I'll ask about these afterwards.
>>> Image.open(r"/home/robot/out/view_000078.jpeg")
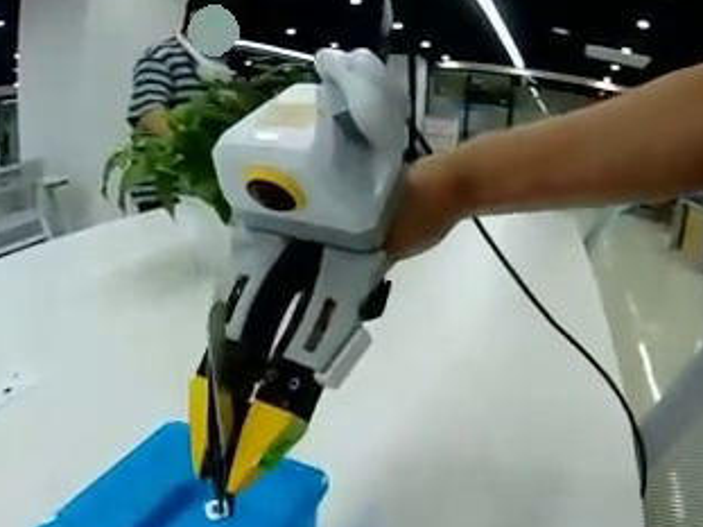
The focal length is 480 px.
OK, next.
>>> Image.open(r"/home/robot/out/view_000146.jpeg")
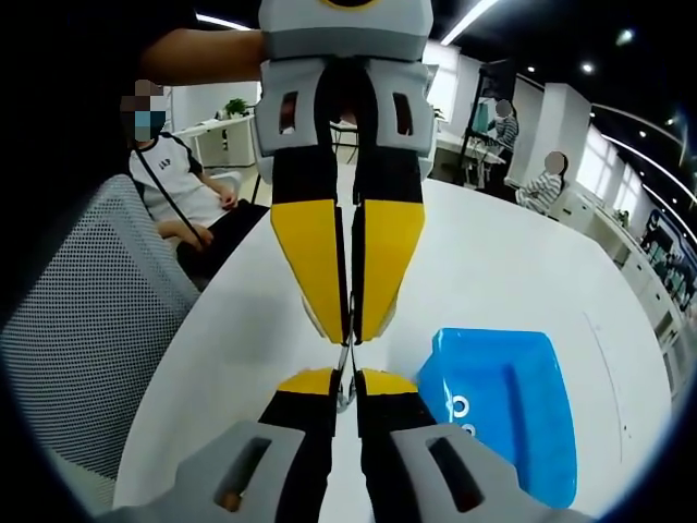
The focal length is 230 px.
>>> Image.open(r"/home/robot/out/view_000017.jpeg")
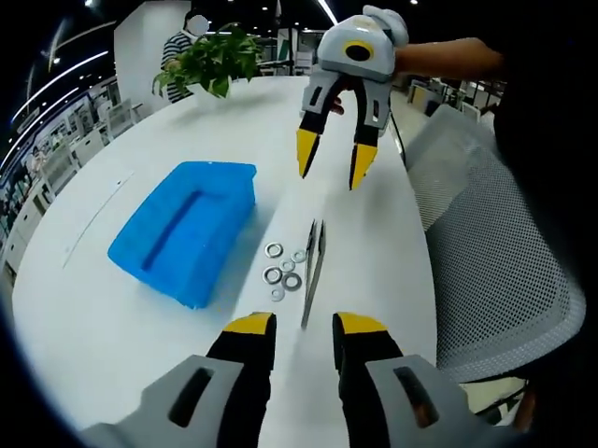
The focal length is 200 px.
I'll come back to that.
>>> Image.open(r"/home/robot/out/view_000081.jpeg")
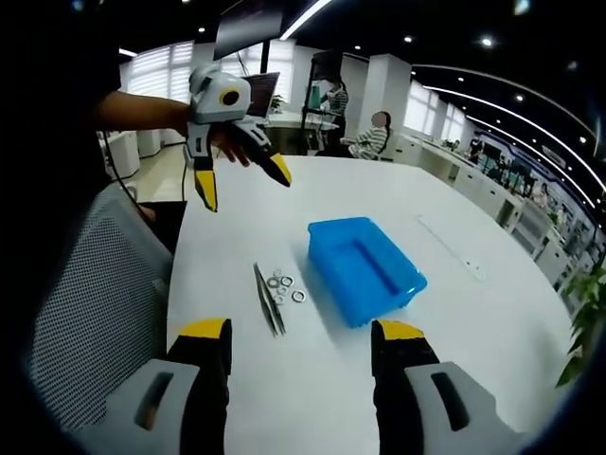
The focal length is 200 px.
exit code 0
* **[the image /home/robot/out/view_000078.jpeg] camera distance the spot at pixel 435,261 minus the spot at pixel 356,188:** 71.1 centimeters.
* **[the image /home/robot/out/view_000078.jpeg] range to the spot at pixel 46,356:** 46.9 centimeters.
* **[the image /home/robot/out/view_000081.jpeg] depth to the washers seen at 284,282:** 27.9 centimeters.
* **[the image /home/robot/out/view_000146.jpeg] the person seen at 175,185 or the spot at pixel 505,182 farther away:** The spot at pixel 505,182.
